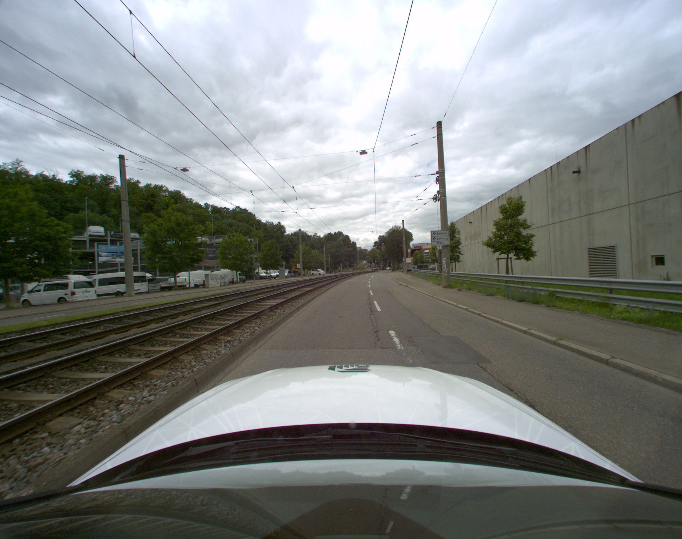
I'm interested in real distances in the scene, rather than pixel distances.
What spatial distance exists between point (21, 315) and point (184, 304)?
27.9ft

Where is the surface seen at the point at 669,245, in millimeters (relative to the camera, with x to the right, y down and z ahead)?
(12781, -867, 10080)

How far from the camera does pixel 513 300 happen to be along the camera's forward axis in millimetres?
10028

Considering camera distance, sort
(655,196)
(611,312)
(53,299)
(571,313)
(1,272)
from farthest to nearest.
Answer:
(53,299), (1,272), (655,196), (571,313), (611,312)

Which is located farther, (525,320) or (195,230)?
(195,230)

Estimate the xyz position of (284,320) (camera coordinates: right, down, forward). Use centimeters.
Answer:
(-179, 150, 740)

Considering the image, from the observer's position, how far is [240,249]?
123ft

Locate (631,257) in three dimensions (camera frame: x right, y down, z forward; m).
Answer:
(12.96, -0.46, 11.58)

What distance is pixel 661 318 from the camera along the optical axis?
5.67m

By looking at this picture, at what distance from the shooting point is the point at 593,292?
30.7 ft

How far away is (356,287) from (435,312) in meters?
12.7

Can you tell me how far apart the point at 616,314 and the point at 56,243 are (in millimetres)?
26102

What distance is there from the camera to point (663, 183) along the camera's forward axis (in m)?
10.2

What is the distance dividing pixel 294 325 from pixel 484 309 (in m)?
6.33

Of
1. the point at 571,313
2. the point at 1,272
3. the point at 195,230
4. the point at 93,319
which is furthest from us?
the point at 195,230

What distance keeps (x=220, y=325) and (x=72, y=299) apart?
2114 centimetres

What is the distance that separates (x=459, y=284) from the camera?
1773cm

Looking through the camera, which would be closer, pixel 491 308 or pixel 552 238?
pixel 491 308

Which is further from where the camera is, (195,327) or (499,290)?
(499,290)

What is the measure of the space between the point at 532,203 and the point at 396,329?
18.2 metres

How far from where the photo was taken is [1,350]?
563cm

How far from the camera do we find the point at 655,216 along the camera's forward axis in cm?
1053

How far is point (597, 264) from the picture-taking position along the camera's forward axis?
13.4 meters
